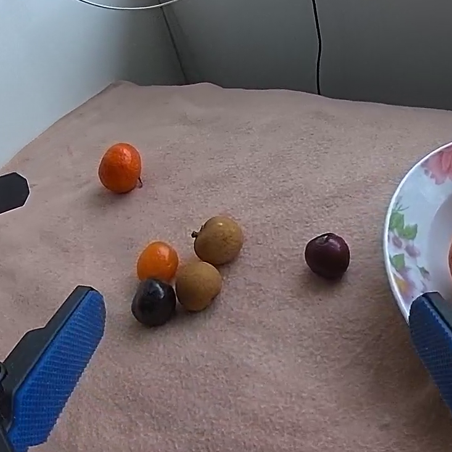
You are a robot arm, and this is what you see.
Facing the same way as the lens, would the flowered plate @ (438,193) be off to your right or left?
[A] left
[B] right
[B]
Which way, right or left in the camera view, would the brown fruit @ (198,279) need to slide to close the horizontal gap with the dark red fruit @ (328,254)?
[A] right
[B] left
[A]
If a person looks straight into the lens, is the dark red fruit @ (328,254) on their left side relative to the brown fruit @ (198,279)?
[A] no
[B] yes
[B]
